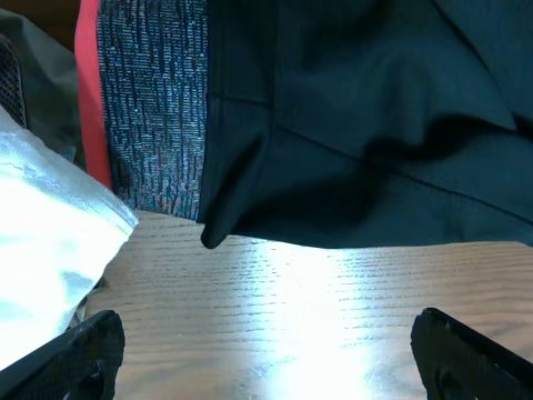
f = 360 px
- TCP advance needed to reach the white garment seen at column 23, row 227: 2.0 centimeters
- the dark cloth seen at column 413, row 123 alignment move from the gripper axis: right by 7.5 centimeters, then up by 2.6 centimeters
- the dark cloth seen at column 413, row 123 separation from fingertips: 13.8 centimeters
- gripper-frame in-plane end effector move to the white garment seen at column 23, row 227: left by 7.1 centimeters, then up by 1.9 centimeters
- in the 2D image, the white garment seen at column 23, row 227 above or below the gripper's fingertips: above
